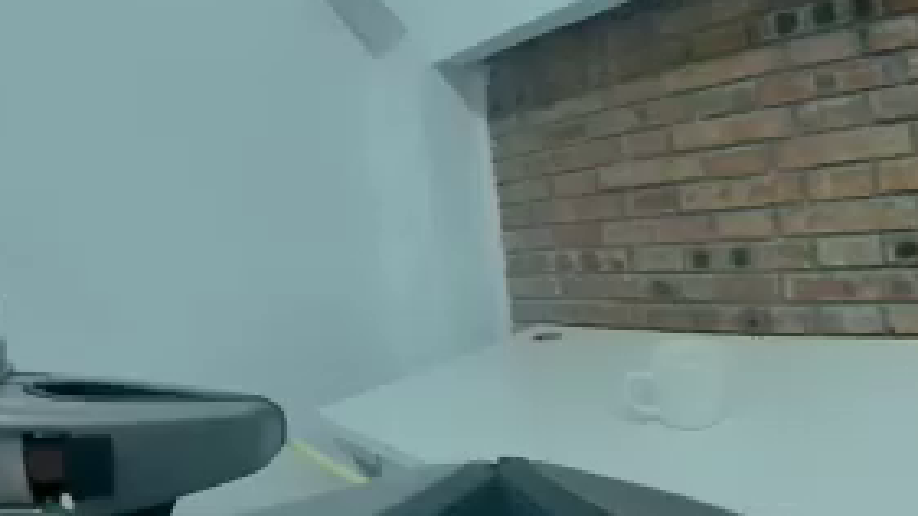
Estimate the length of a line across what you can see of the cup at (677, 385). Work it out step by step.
Real size ≈ 11.9 cm
Endpoints: (625, 385), (723, 385)
Apparent size = 723 - 625 = 98 px
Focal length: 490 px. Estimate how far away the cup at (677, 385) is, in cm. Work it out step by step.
Distance from the camera = focal length · real size / apparent size = 490 · 11.9 / 98 = 59.5 cm
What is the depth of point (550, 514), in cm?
8.5
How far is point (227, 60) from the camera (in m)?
0.937
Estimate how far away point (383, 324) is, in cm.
114.6
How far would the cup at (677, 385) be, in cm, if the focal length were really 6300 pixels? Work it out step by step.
Distance from the camera = focal length · real size / apparent size = 6300 · 11.9 / 98 = 765.0 cm
